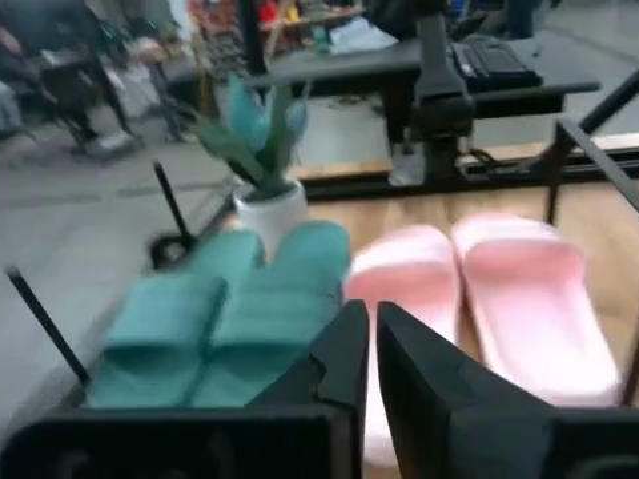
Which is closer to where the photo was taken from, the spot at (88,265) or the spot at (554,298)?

That would be the spot at (554,298).

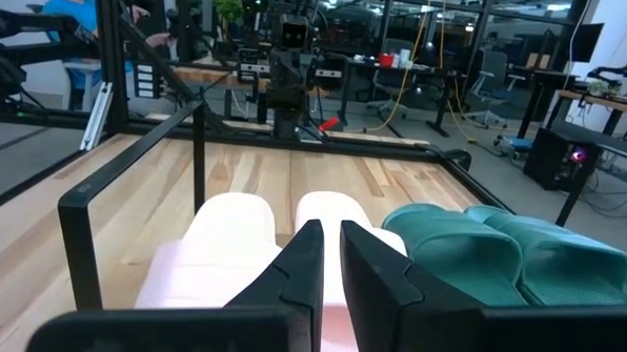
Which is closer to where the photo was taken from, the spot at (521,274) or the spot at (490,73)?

That would be the spot at (521,274).

